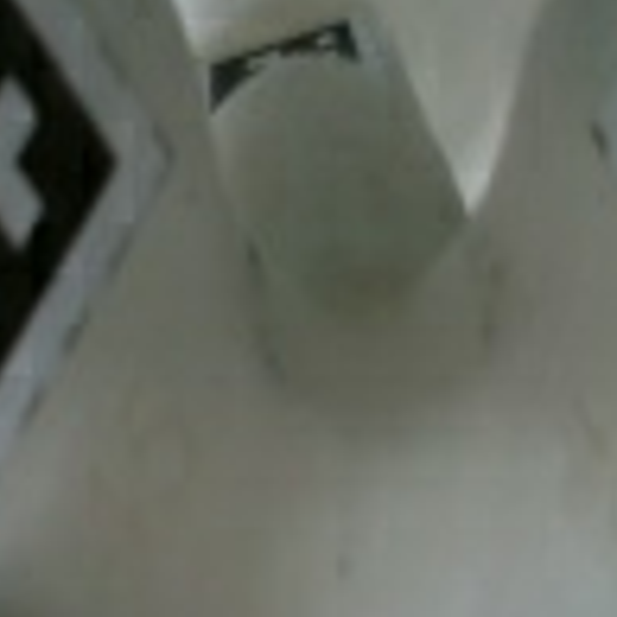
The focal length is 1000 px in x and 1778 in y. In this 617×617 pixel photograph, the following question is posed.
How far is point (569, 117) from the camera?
0.063 meters

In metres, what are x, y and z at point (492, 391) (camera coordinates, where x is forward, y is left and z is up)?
(0.068, -0.012, -0.003)

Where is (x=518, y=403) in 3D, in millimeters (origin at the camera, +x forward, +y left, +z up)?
(68, -14, -4)

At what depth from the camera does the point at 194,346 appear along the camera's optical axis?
0.065 metres

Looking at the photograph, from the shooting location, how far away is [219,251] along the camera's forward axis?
64mm

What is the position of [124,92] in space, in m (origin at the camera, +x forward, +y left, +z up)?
(0.059, 0.011, 0.007)

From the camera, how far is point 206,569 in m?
0.069

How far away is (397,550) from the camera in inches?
2.75

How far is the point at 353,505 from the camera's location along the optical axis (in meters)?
0.069

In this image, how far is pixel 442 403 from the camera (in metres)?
0.068

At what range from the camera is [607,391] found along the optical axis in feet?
0.221

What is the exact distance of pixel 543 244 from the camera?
65mm
